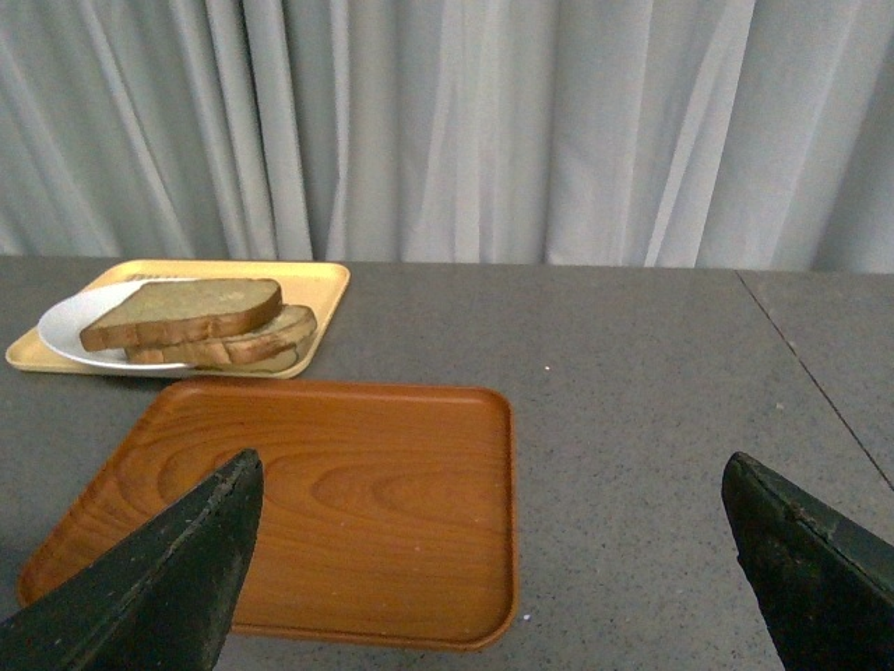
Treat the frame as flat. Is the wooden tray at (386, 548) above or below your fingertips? Below.
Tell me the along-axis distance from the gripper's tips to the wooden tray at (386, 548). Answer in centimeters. 17.0 centimeters.
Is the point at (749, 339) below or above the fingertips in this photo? Above.
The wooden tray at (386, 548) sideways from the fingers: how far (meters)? 0.048 meters to the left.
